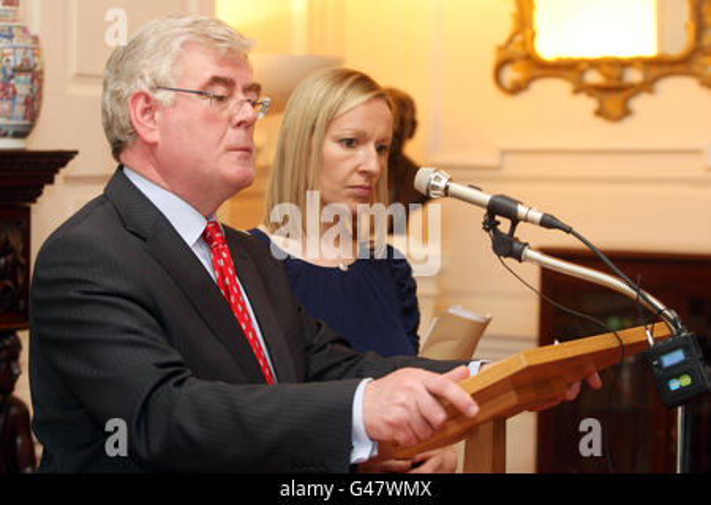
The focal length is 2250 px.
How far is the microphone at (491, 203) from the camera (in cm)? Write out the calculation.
Opposite edges: (415, 174), (569, 233)
Actual size parallel to the image plane: about 17.2 cm
Apparent size = sqrt((569 - 415)^2 + (233 - 174)^2) = 165 px
Depth = focal length * actual size / apparent size = 2250 * 17.2 / 165 = 234.5 cm
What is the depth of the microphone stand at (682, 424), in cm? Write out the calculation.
Opposite edges: (486, 209), (689, 449)
Actual size parallel to the image plane: about 32.4 cm
Apparent size = sqrt((689 - 486)^2 + (449 - 209)^2) = 314 px
Depth = focal length * actual size / apparent size = 2250 * 32.4 / 314 = 232.2 cm
